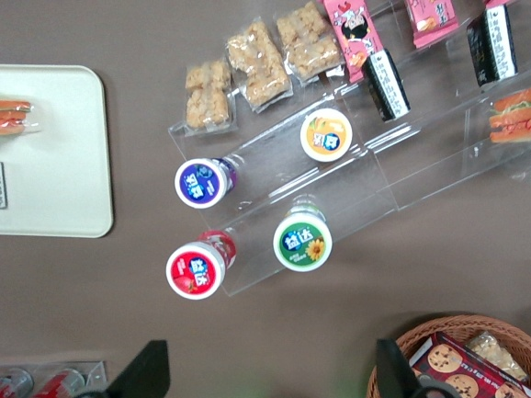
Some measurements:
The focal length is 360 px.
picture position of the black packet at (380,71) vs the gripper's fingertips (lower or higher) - higher
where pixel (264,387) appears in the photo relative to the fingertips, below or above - below
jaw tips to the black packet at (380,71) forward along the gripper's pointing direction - 25.4 centimetres
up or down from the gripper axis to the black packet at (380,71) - up
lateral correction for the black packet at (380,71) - right
